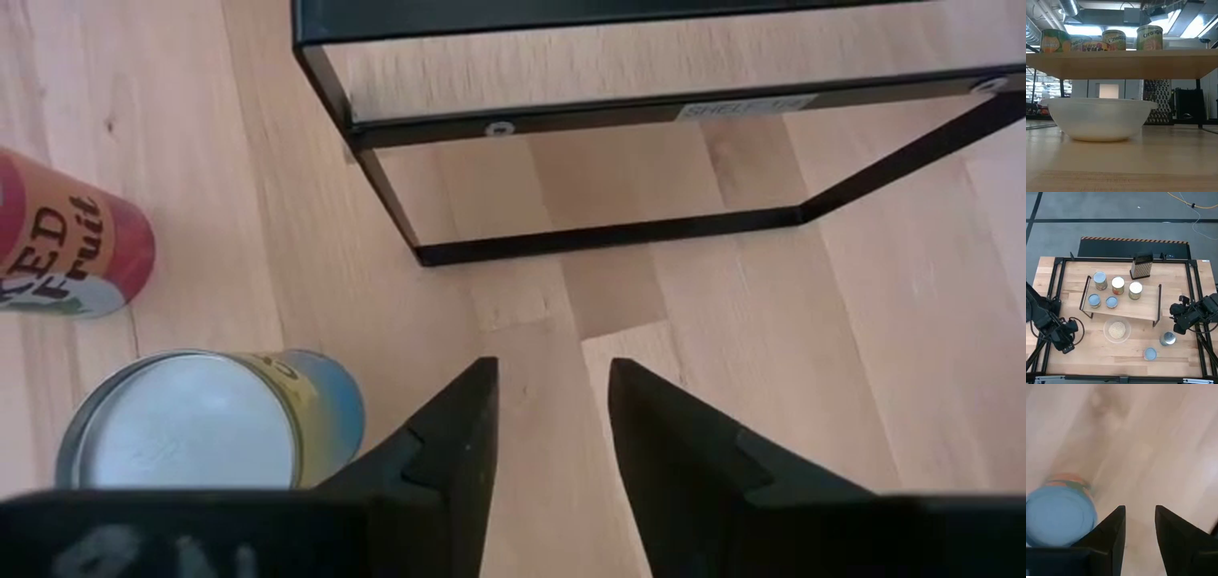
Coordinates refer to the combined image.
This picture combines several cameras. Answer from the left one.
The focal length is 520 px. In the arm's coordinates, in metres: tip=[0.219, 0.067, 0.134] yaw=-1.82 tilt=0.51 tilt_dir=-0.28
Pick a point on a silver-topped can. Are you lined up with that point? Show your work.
Silver-topped can: at (208, 421)
Where the gripper would land: (527, 372)
Offset right in the picture ≈ -0.099 m
Offset up in the picture ≈ -0.014 m
Picture right, in the arm's axes = (cos(yaw), sin(yaw)) = (cos(-1.82), sin(-1.82)) = (-0.247, -0.969)
Picture up, in the arm's axes = (-sin(yaw), cos(yaw)) = (0.969, -0.247)
Move = offset right · picture right + offset up · picture up = -0.099 · (-0.247, -0.969) + (-0.014) · (0.969, -0.247) = (0.011, 0.099) m
Goal = tip + move = (0.219, 0.067) + (0.011, 0.099) = (0.230, 0.166) m
Length of the move = √(0.011² + 0.099²) = 0.100 m
Lined up (within 0.02 m)? 0.100 ≥ 0.02, so no
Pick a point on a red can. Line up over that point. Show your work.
Red can: at (73, 241)
Where the gripper would land: (527, 372)
Offset right in the picture ≈ -0.182 m
Offset up in the picture ≈ 0.050 m
Picture right, in the arm's axes = (cos(yaw), sin(yaw)) = (cos(-1.82), sin(-1.82)) = (-0.247, -0.969)
Picture up, in the arm's axes = (-sin(yaw), cos(yaw)) = (0.969, -0.247)
Move = offset right · picture right + offset up · picture up = -0.182 · (-0.247, -0.969) + 0.050 · (0.969, -0.247) = (0.093, 0.164) m
Goal = tip + move = (0.219, 0.067) + (0.093, 0.164) = (0.312, 0.231) m
Length of the move = √(0.093² + 0.164²) = 0.189 m
Lined up before moving (within 0.02 m)? 0.189 ≥ 0.02, so no
